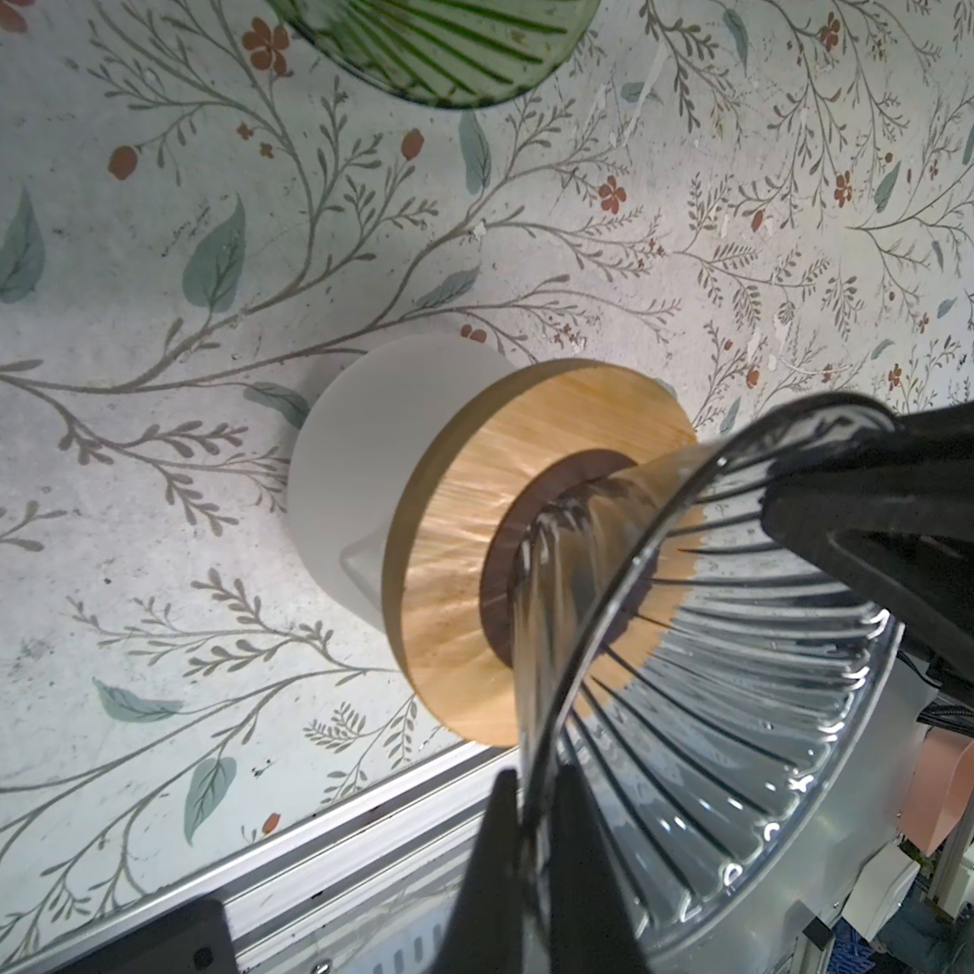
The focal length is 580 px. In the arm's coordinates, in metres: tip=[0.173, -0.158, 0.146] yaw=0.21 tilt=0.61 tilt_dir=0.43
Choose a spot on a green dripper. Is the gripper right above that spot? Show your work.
Green dripper: pixel (457, 35)
Spot straight below the gripper: (415, 656)
Offset right in the image ≈ 0.037 m
Offset up in the image ≈ 0.126 m
Image right, in the arm's axes = (cos(yaw), sin(yaw)) = (cos(0.21), sin(0.21)) = (0.978, 0.208)
Image up, in the arm's axes = (-sin(yaw), cos(yaw)) = (-0.208, 0.978)
Move = offset right × image right + offset up × image up = 0.037 × (0.978, 0.208) + 0.126 × (-0.208, 0.978) = (0.010, 0.131) m
New position = tip + move = (0.173, -0.158) + (0.010, 0.131) = (0.183, -0.027) m
Distance to move = √(0.010² + 0.131²) = 0.131 m
Lined up (within 0.02 m)? 0.131 ≥ 0.02, so no
